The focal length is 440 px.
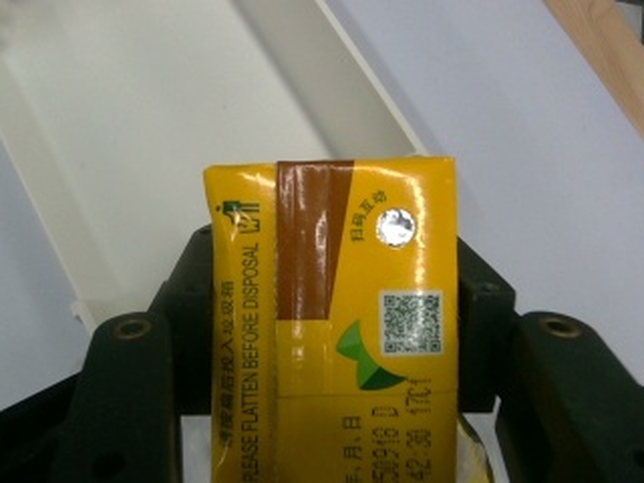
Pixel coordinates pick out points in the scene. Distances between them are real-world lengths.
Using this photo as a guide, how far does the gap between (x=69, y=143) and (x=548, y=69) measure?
0.360 meters

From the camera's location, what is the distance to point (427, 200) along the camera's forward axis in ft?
0.254

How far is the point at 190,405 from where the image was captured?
7.7 cm

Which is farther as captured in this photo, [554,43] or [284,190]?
[554,43]

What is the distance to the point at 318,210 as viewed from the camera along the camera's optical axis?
7.6cm

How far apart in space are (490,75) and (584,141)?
8.5 centimetres

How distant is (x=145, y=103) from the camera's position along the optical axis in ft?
1.012

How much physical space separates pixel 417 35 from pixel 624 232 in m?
0.208

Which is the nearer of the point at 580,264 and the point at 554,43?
the point at 580,264

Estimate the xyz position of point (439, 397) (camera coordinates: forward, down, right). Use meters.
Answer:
(0.077, 0.027, 0.020)

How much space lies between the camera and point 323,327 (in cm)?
7.6

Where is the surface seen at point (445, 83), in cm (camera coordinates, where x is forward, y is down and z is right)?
(33.4, -11.9, 9.2)

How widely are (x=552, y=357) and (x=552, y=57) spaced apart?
1.156ft

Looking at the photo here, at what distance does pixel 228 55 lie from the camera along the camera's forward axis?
32.2 cm

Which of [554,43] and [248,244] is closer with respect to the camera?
[248,244]

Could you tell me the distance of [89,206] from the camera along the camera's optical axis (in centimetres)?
28.9

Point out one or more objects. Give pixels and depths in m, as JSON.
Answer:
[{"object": "carton", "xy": [335, 300], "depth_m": 0.076}, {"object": "tray", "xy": [39, 162], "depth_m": 0.281}]

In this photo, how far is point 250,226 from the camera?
0.253 ft
